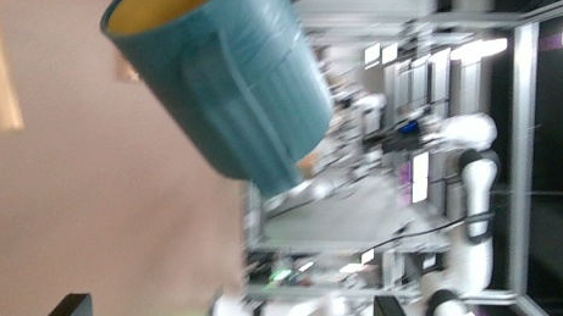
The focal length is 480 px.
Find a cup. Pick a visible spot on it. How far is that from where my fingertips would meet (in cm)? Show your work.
Where the fingertips would meet: at (235, 303), depth ≈ 16.4 cm
Cup: at (208, 28), depth ≈ 18.2 cm
Forward = object depth - fingertip depth = 18.2 - 16.4 = 1.8 cm
Right of the fingertips ≈ -1.2 cm
Down from the fingertips ≈ -9.9 cm
Total distance = √(forward² + right² + down²) = √(1.8² + (-1.2)² + (-9.9)²) = 10.1 cm
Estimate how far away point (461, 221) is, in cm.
131.1
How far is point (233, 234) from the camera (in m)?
1.84
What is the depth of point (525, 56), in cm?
200.2
